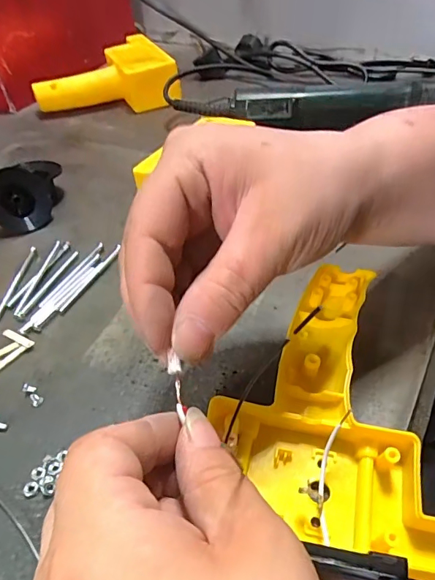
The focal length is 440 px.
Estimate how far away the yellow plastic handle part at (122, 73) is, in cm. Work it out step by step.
Opposite edges: (41, 112), (165, 51)
Real size ≈ 16.7 cm
Size in pixels = √((165 - 41)² + (112 - 51)²) = 138 px
Depth = focal length × real size / size in pixels = 440 × 16.7 / 138 = 53.2 cm
